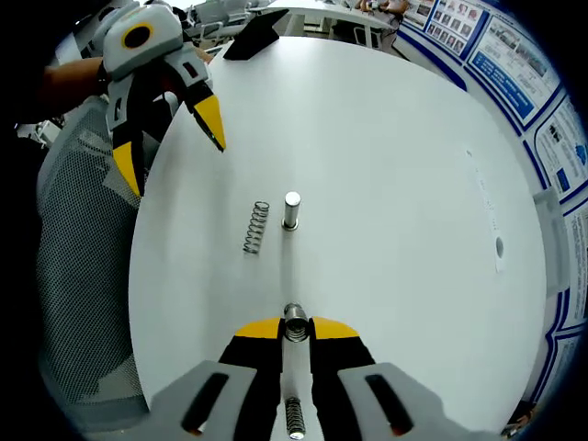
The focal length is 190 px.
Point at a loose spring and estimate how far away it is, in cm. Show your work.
Location: (255, 227)
Endpoints: (250, 253), (263, 201)
Size in pixels = sqrt((263 - 250)**2 + (253 - 201)**2) = 54 px
Physical size ~ 5.6 cm
Distance from the camera = focal length * physical size / size in pixels = 190 * 5.6 / 54 = 19.7 cm
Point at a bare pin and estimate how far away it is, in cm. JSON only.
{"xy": [291, 209], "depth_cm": 14.7}
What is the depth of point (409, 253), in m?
0.195
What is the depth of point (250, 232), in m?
0.190
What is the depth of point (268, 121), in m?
0.240
